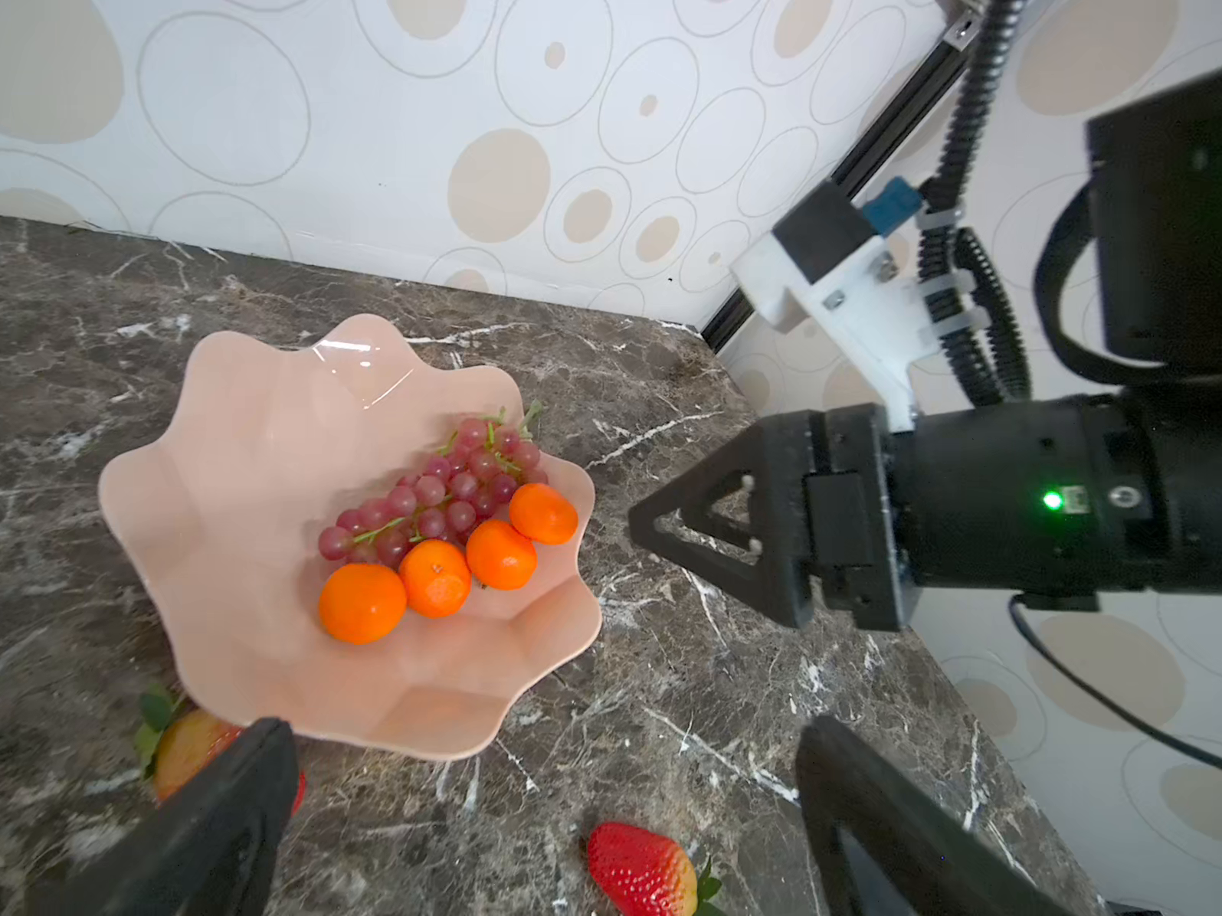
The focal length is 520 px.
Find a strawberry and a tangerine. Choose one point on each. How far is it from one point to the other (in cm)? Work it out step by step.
Strawberry: pixel (644, 872), depth ≈ 25.9 cm
Tangerine: pixel (363, 595), depth ≈ 26.3 cm
Gap across the image ≈ 19.3 cm
Depth gap = 26.3 - 25.9 = 0.4 cm
Total distance = sqrt(gap across the image^2 + depth gap^2) = sqrt(19.3^2 + 0.4^2) = 19.3 cm
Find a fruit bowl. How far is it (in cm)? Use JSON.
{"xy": [297, 432], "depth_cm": 31.8}
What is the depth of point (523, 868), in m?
0.261
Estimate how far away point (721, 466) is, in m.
0.197
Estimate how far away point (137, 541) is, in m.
0.210
